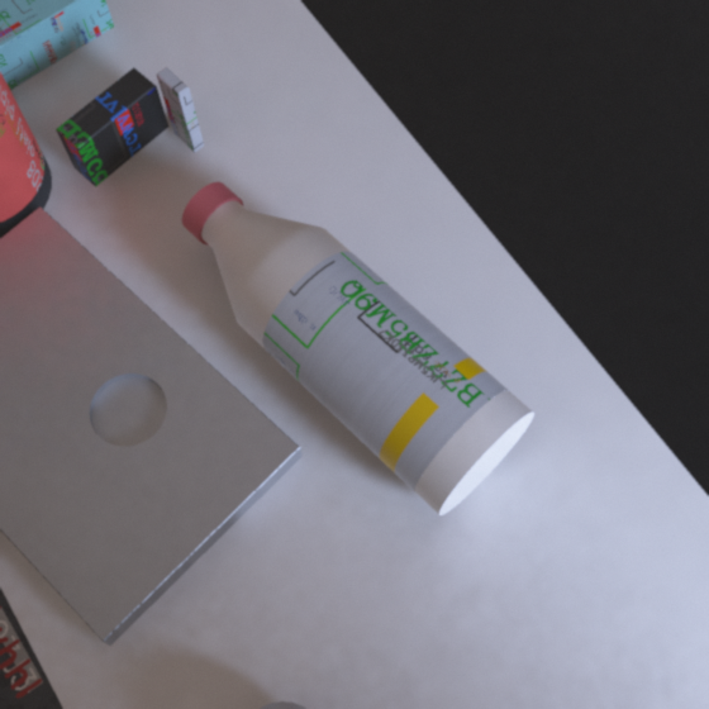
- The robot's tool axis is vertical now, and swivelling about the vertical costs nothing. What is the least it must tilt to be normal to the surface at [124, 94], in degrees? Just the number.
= 0
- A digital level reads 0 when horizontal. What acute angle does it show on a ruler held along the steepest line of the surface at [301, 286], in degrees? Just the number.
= 12
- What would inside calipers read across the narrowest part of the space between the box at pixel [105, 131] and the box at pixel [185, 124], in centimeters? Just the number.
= 0.5
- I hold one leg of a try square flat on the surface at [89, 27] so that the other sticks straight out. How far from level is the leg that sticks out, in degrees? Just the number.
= 0
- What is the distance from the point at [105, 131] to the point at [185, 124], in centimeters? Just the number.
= 4.2
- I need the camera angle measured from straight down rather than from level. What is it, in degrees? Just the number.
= 23
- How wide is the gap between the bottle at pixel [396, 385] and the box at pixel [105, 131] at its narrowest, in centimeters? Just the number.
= 6.9
